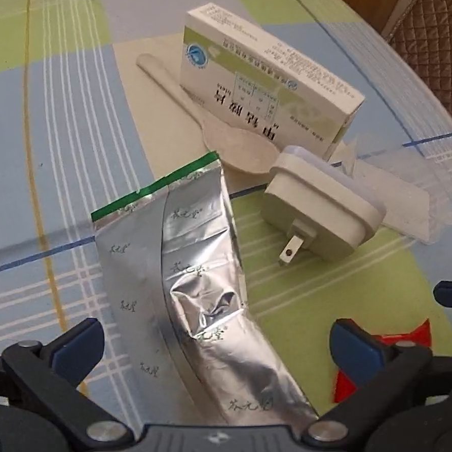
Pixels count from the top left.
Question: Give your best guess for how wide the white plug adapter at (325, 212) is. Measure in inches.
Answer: Close to 2.1 inches.

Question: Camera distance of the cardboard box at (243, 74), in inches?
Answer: Looks like 8.6 inches.

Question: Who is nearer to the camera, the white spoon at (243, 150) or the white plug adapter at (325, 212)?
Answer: The white plug adapter, by the look of it.

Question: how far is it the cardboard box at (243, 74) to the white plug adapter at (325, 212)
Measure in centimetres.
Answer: Around 10.2 centimetres, point to point.

